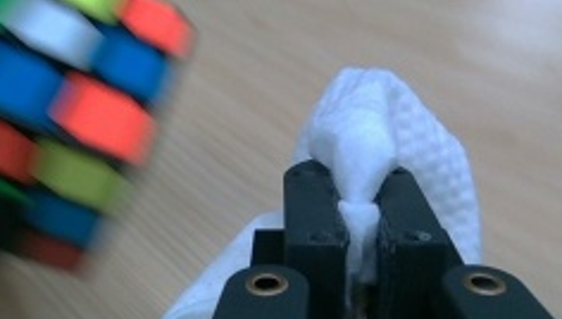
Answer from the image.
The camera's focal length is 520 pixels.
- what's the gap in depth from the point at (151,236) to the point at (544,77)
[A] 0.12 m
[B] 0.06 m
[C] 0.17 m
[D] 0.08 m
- [B]
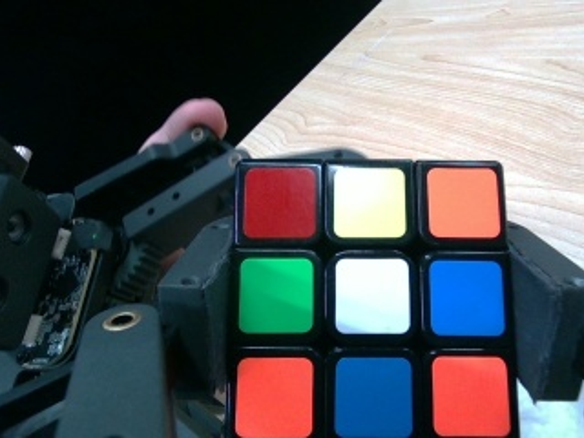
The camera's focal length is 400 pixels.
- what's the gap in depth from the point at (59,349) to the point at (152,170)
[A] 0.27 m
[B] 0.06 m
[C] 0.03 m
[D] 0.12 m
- [C]
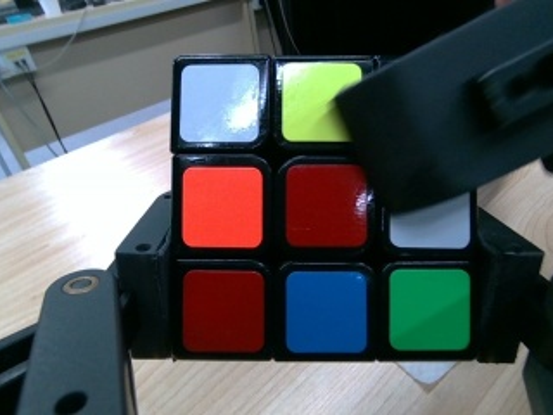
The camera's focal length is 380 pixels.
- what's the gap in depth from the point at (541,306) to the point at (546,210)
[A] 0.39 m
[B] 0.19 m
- [B]
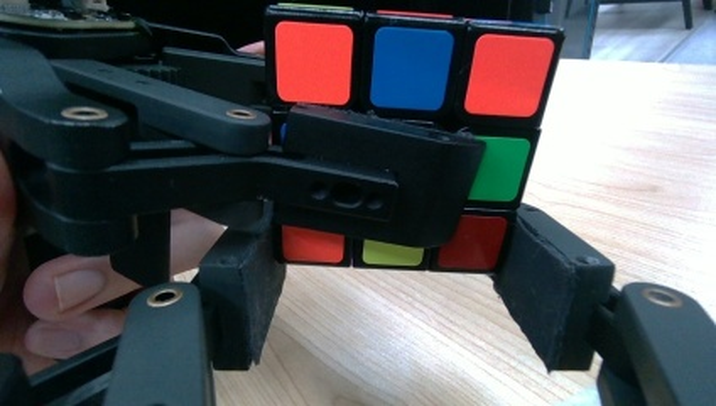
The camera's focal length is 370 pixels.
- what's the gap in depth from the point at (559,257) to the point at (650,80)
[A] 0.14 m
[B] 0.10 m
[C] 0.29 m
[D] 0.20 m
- [C]
